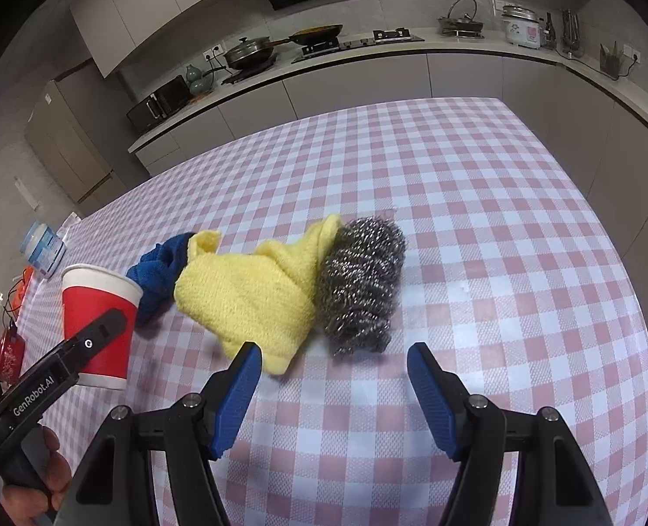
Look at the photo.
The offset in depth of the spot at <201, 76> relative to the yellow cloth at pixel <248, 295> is 137.8 cm.
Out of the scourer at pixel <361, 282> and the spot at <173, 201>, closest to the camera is the scourer at pixel <361, 282>.
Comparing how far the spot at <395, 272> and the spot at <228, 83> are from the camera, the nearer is the spot at <395, 272>.
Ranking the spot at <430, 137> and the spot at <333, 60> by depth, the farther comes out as the spot at <333, 60>.
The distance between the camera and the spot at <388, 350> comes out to 14.2 cm.
